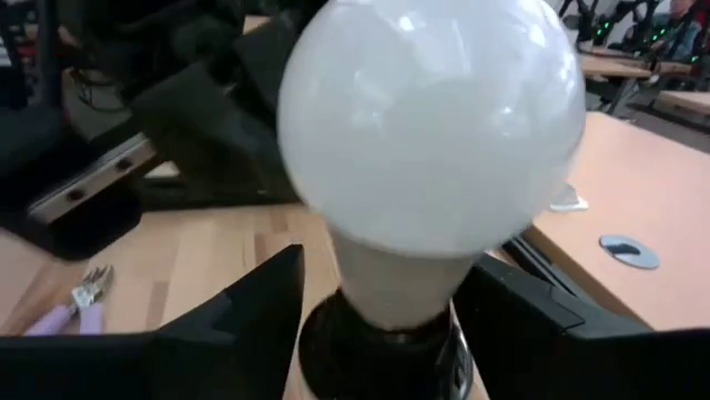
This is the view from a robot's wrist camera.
distance from fingertips to the bulb located at (433, 93)?
A) 0.138m
B) 0.064m
Answer: B
